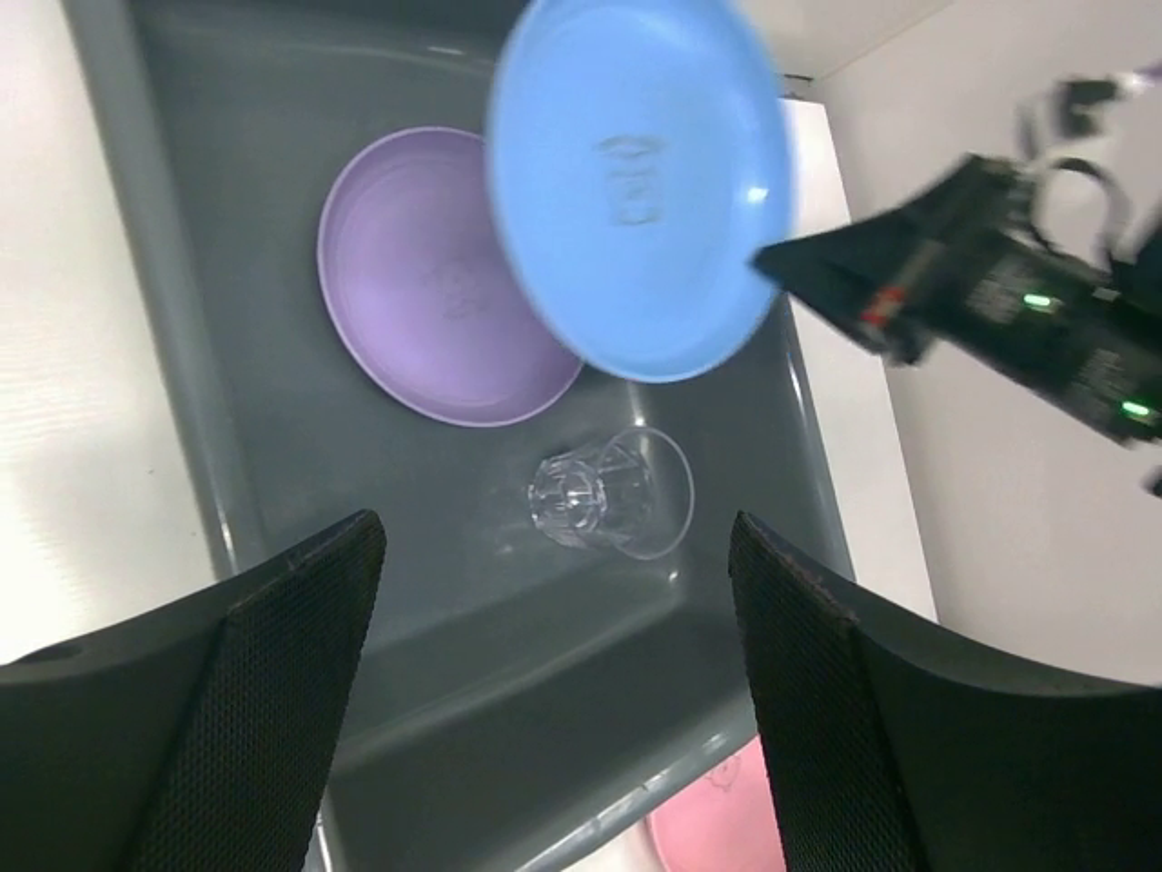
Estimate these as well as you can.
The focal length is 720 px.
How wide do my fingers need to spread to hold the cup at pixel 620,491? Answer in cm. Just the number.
8.3
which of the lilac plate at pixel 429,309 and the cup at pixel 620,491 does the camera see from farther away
cup
